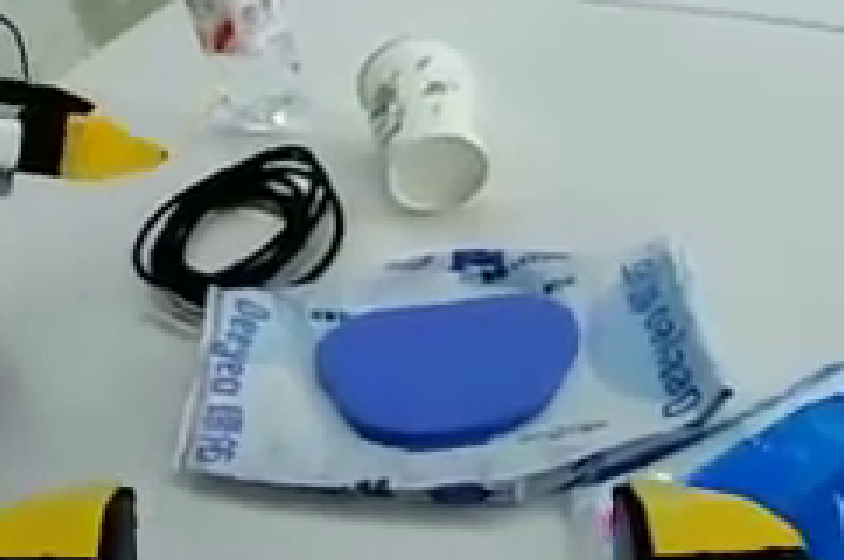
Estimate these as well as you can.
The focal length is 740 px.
Q: Check whether the width of the cup at (x=418, y=89) is under 10 cm. (yes/no)
A: Yes.
Q: What does the cup at (x=418, y=89) measure lengthwise, in centimetres?
A: 9.5
Q: what depth is the cup at (x=418, y=89) at
(Unit: centimetres)
A: 37.8
